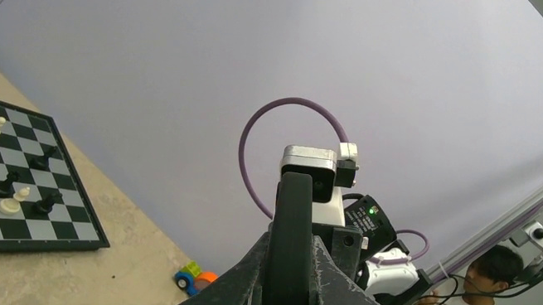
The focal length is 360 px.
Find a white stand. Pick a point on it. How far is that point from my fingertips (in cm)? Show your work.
Where the fingertips would meet: at (292, 240), depth ≈ 14.8 cm
White stand: at (9, 205), depth ≈ 49.2 cm
Forward = object depth − fingertip depth = 49.2 − 14.8 = 34.4 cm
Right of the fingertips ≈ -41.4 cm
Down from the fingertips ≈ 0.9 cm
Distance = √(forward² + right² + down²) = √(34.4² + (-41.4)² + 0.9²) = 53.8 cm
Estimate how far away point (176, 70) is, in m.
0.73
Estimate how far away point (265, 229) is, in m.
0.82
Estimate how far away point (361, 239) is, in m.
0.27
